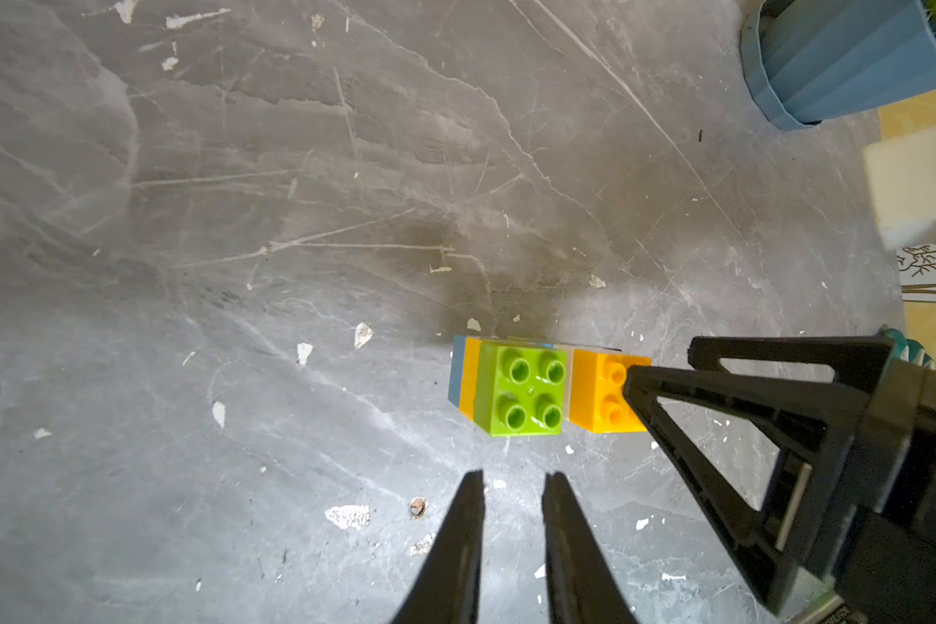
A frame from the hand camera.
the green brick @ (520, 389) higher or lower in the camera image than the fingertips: higher
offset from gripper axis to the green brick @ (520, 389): right by 0.5cm / down by 2.7cm
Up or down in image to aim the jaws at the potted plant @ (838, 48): up
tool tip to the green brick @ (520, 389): 7.1cm
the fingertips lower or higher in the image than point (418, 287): lower
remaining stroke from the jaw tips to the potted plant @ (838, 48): 31.2cm
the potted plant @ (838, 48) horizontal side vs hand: right
